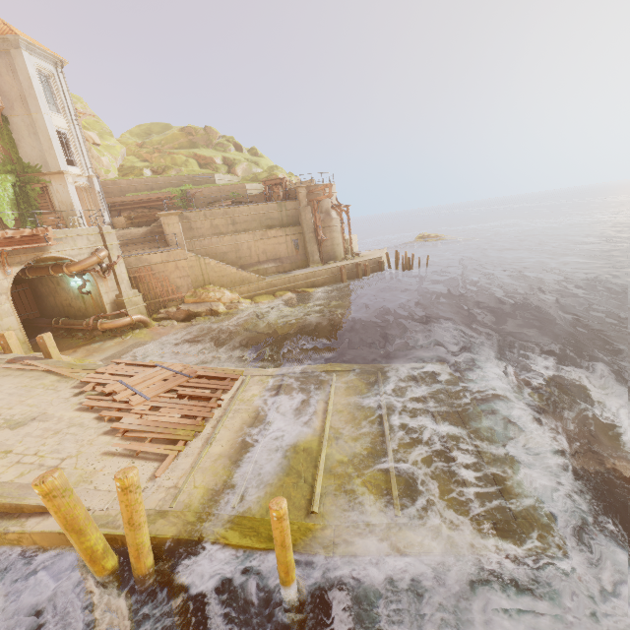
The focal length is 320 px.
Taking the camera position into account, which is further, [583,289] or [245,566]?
[583,289]

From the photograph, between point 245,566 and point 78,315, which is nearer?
point 245,566

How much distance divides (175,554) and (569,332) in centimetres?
1710

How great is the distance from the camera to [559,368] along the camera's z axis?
11695 millimetres

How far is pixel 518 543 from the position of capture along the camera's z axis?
5277 mm

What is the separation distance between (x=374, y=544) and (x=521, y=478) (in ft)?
11.9

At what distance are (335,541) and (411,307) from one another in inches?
683

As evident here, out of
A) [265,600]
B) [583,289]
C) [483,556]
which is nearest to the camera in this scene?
[483,556]

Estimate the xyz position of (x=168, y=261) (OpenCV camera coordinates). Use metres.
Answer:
(-9.75, -3.58, 21.02)

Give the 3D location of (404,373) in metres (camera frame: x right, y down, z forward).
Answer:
(3.19, 2.10, 11.29)

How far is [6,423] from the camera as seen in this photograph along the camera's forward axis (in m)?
8.95

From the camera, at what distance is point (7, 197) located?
74.2ft

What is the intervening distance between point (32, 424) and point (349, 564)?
30.8ft

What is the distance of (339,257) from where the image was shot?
99.7 ft

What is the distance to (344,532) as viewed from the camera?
19.0 ft

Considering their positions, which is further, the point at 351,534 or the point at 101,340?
the point at 101,340

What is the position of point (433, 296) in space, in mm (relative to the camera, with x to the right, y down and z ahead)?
(8661, -1330, 23000)

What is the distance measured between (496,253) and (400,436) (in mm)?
35854

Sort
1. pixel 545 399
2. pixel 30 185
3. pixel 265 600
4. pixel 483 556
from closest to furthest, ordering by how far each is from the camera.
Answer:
pixel 483 556
pixel 265 600
pixel 545 399
pixel 30 185

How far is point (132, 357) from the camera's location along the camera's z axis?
667 inches

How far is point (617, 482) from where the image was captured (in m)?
6.33

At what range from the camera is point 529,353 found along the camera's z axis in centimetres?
1306

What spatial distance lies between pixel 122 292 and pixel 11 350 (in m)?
7.11
